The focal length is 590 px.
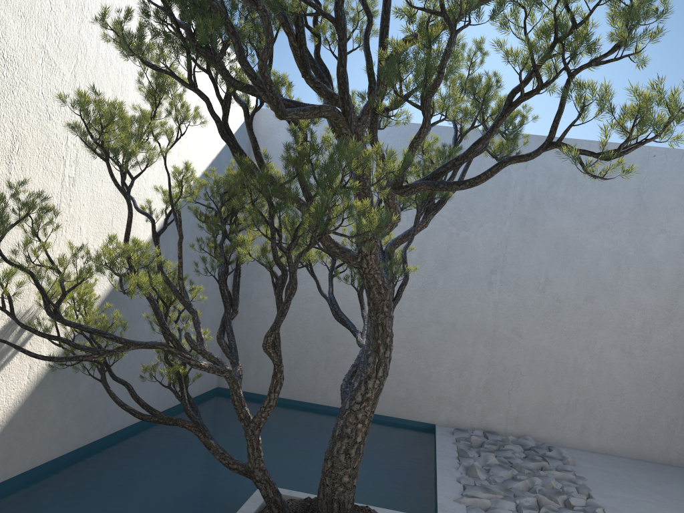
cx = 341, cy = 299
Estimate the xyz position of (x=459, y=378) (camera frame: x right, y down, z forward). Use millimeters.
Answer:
(1085, 732, 5471)

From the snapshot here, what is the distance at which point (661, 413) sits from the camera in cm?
521

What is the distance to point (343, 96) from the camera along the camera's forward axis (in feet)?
7.03

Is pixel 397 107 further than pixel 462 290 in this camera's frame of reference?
No

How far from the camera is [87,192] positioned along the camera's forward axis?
10.7 ft

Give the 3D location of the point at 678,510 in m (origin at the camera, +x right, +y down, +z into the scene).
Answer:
(2.25, 1.41, 3.94)

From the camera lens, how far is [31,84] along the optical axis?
2718 millimetres

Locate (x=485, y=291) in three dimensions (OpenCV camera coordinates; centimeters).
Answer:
(132, -7, 543)

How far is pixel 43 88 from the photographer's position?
2803 millimetres

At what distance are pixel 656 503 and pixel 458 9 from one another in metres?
3.74

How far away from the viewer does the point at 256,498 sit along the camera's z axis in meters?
3.16

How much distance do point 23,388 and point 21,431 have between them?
230 millimetres

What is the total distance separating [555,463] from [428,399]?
1.28m

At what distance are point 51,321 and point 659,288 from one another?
4814mm

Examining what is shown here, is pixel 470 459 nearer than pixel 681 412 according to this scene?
Yes

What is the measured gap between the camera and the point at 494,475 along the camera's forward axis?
13.4 feet

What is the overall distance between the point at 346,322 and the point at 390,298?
0.45 meters

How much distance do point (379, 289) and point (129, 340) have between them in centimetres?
109

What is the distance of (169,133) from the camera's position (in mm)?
2906

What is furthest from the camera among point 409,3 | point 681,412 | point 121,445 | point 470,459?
point 681,412

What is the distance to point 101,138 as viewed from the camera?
220cm

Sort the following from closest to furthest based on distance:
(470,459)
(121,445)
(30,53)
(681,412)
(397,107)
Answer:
(397,107), (30,53), (121,445), (470,459), (681,412)

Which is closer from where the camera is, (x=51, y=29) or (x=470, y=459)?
(x=51, y=29)
